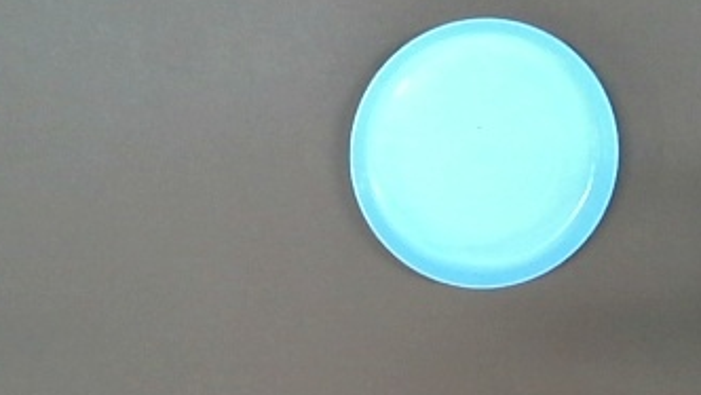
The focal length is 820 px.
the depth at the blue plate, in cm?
57.9
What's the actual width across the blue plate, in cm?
18.5
